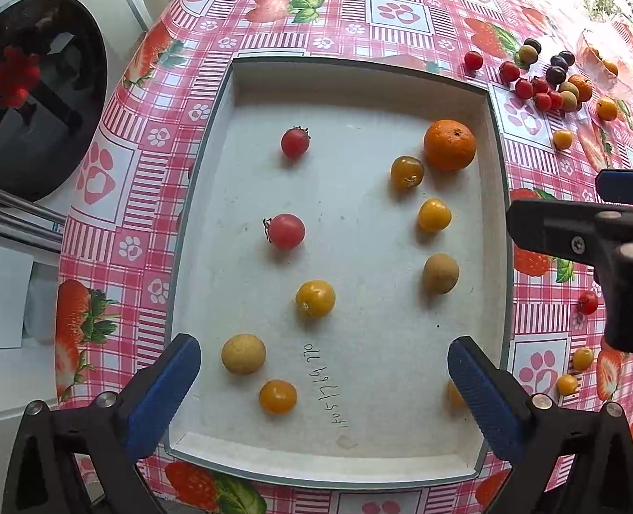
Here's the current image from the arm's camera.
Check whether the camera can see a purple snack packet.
no
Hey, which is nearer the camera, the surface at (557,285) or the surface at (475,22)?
the surface at (557,285)
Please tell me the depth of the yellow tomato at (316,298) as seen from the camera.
173 millimetres
